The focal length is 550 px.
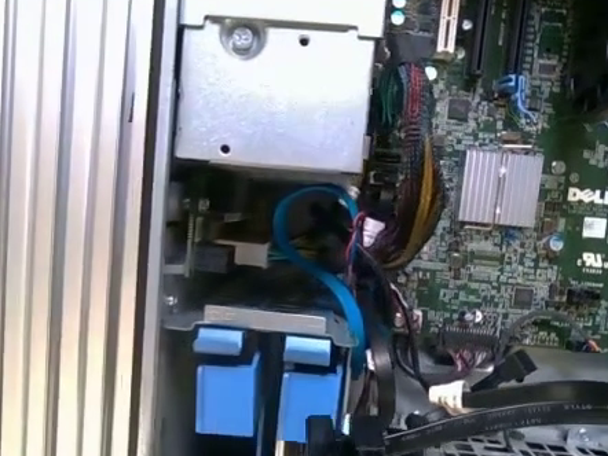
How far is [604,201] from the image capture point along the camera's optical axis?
1.036 ft

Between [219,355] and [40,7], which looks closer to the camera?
[219,355]

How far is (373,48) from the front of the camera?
17.9cm

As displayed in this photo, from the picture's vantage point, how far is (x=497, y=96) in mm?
315

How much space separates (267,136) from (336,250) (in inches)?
3.57

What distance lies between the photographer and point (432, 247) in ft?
1.057

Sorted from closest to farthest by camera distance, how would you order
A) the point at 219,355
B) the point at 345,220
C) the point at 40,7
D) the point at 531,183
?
the point at 219,355 → the point at 345,220 → the point at 531,183 → the point at 40,7

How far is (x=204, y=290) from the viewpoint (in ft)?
0.721

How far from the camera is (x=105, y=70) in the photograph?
35.0 cm

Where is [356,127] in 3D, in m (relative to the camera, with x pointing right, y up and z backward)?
(0.017, 0.032, -0.180)

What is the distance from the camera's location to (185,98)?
0.182 meters

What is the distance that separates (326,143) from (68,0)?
258mm

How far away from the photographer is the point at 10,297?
1.165ft

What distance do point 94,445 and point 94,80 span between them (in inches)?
9.53

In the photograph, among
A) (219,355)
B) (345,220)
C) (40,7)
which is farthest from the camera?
(40,7)

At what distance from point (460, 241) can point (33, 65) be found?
0.946 ft

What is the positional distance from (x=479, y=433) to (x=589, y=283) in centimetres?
18.4

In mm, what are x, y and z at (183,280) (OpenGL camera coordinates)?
(-46, -20, -207)

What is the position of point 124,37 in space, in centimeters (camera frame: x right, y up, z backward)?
(-11.3, 11.9, -34.9)

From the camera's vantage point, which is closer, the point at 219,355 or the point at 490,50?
the point at 219,355

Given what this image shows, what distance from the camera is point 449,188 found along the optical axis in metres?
0.320

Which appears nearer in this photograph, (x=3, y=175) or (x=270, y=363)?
(x=270, y=363)
